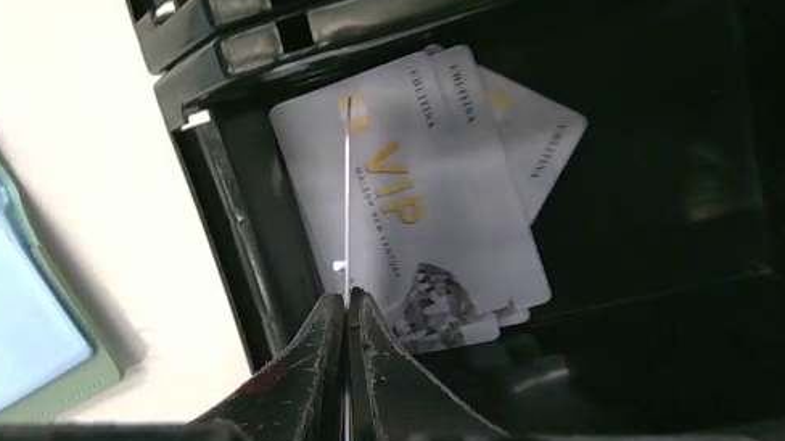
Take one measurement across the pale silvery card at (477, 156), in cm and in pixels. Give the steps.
True size ≈ 8.5 cm
Edges: (441, 51), (528, 305)
Size in pixels = √((528 - 441)² + (305 - 51)²) = 268 px
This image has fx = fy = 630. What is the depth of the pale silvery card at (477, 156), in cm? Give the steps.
Distance from the camera = focal length × true size / size in pixels = 630 × 8.5 / 268 = 20.0 cm
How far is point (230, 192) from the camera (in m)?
0.172
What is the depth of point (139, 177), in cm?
22.3
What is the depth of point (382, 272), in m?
0.208
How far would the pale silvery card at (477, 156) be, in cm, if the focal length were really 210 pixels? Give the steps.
Distance from the camera = focal length × true size / size in pixels = 210 × 8.5 / 268 = 6.7 cm
